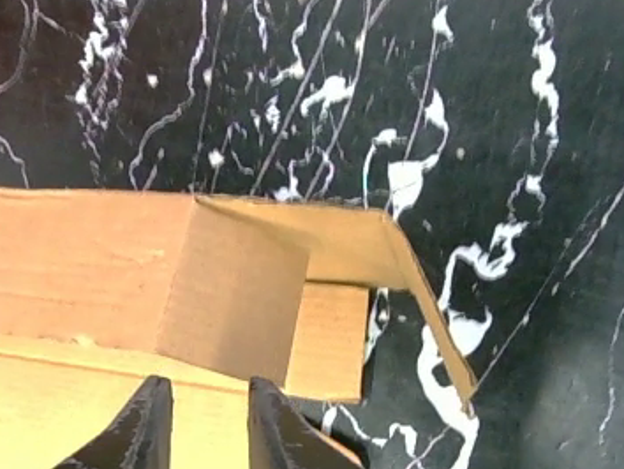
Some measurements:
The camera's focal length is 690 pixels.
> Would you say the spot at 108,59 sits under 15 cm away from the camera?
no
> Which of the spot at 425,450 or the spot at 23,284 is the shorter distance from the camera?
spot at 23,284
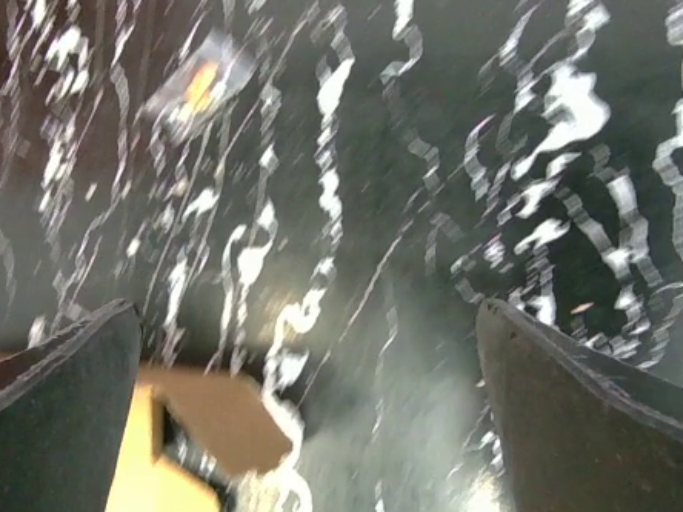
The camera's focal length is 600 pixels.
> Would you say the spot at 139,428 sits under 50 cm away from the camera?
yes
